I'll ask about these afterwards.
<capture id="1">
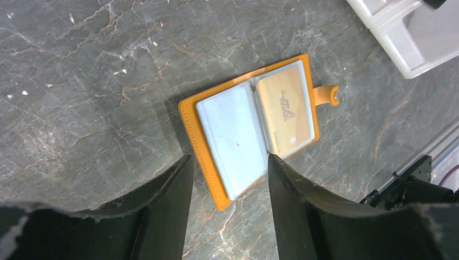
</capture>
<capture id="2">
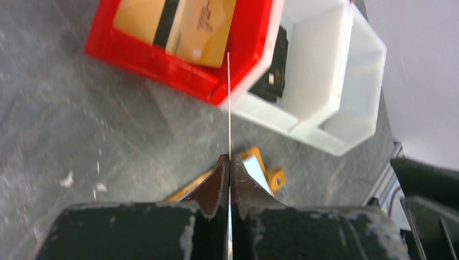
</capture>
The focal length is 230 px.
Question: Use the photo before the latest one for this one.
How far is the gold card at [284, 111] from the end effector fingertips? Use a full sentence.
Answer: The Euclidean distance from the gripper fingertips to the gold card at [284, 111] is 11.5 centimeters.

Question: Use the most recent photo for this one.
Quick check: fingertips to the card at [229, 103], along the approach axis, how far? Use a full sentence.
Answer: The forward offset of the card at [229, 103] from the gripper's fingertips along the gripper's pointing direction is 8.2 centimeters.

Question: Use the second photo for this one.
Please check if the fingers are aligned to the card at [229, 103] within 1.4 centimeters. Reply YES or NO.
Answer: NO.

